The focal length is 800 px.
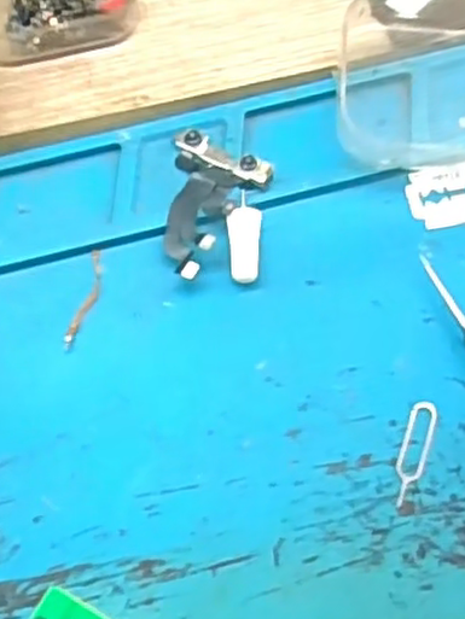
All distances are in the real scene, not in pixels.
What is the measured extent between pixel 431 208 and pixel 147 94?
107mm

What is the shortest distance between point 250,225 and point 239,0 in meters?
0.10

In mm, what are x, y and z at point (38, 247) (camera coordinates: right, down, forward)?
(-63, -20, 259)

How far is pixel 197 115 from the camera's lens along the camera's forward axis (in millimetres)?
276

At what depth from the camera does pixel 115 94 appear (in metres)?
0.29

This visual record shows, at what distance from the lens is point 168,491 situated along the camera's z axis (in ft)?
0.75

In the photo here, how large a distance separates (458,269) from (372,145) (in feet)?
0.17

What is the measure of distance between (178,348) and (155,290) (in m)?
0.02

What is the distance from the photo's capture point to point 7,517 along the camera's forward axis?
224 mm

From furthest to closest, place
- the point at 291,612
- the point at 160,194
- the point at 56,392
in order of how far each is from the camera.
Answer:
1. the point at 160,194
2. the point at 56,392
3. the point at 291,612

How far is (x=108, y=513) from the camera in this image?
0.23 meters

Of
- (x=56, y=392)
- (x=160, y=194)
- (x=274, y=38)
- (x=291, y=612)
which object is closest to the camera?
(x=291, y=612)

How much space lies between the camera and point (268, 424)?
239mm

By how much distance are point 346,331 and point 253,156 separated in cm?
6.5

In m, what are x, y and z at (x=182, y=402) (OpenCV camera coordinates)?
(-0.015, 0.028, 0.241)

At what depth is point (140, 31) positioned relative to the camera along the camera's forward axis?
0.30 m

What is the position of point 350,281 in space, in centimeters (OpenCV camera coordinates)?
(3.8, -0.9, 25.9)

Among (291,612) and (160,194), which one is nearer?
(291,612)

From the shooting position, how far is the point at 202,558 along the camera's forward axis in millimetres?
222

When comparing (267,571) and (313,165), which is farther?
(313,165)

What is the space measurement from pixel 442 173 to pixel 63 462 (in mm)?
156

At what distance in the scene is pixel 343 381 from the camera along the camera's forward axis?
245mm

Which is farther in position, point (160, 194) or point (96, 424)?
point (160, 194)
